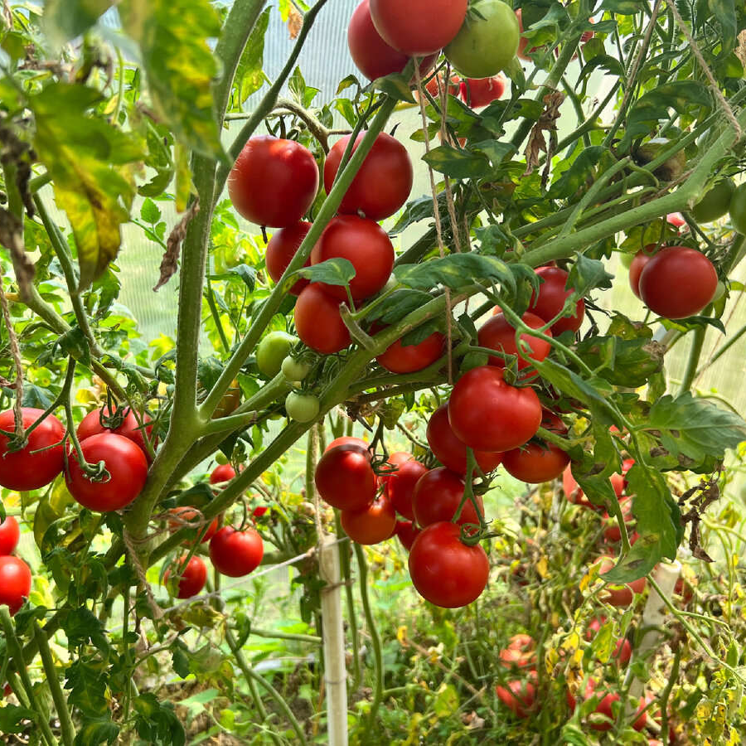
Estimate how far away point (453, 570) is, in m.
0.576
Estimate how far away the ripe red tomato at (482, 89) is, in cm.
63.9
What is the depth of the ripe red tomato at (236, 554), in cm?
87.9
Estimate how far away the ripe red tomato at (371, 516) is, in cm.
69.6
